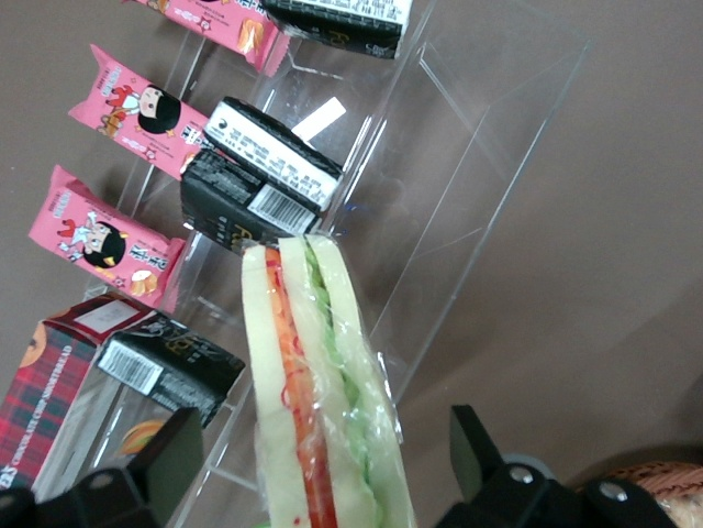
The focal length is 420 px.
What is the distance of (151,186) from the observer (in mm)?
364

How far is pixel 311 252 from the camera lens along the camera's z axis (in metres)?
0.204

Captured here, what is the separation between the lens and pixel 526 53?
344 millimetres

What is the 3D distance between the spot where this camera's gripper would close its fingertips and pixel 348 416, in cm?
0.8

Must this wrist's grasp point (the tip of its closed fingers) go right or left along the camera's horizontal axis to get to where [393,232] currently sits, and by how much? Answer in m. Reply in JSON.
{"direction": "right", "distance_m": 0.042}

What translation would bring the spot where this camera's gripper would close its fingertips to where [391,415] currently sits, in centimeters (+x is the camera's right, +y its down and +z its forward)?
(2.3, 0.5, 0.9)

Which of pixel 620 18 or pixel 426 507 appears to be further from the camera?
pixel 426 507

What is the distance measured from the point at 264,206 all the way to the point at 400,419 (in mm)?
259

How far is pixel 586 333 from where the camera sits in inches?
14.86

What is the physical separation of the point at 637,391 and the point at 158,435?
416 mm

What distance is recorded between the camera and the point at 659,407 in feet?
1.264

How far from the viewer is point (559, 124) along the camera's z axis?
0.352 meters

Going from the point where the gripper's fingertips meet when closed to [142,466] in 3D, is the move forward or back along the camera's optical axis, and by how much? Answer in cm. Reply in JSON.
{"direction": "back", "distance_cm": 5.0}

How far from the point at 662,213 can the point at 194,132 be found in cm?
38.4

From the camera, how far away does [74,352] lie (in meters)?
0.270

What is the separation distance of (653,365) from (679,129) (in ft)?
0.678

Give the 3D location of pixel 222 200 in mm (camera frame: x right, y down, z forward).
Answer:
(-70, -33, 222)

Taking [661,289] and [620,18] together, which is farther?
[661,289]

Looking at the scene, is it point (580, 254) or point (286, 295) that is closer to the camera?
point (286, 295)

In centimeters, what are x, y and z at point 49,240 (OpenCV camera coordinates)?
(-22.2, -1.8, 30.4)

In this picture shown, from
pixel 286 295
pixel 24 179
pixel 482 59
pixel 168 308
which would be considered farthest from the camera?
pixel 24 179

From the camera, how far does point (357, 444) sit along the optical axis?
0.151m

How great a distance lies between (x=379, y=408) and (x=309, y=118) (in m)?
0.268

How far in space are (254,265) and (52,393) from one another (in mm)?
186

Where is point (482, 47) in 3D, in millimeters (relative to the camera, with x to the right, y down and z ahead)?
(103, -177, 344)

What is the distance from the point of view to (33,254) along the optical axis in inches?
14.86

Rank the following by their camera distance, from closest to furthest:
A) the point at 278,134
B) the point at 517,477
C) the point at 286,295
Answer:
1. the point at 517,477
2. the point at 286,295
3. the point at 278,134
